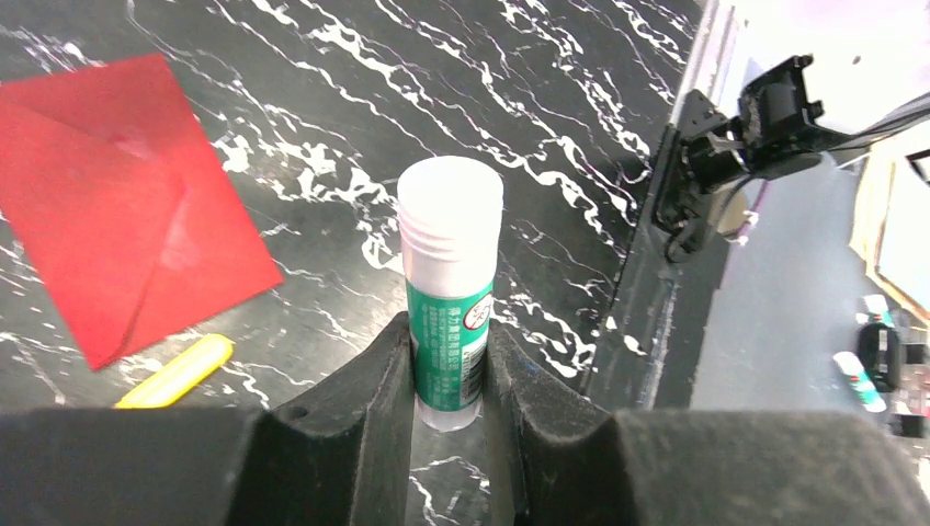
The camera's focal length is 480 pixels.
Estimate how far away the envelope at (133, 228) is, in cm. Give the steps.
Real size ≈ 16.3 cm
Edge pixels: (51, 76), (186, 326)
Apparent size = √((186 - 51)² + (326 - 76)²) = 284 px
Distance from the camera = focal length × real size / apparent size = 480 × 16.3 / 284 = 27.5 cm
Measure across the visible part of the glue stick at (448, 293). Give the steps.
Real size ≈ 1.9 cm
Edge pixels: (407, 293), (491, 293)
Apparent size = 491 - 407 = 84 px
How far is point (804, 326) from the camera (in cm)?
57.1
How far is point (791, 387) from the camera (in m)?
0.53
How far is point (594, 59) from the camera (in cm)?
49.3
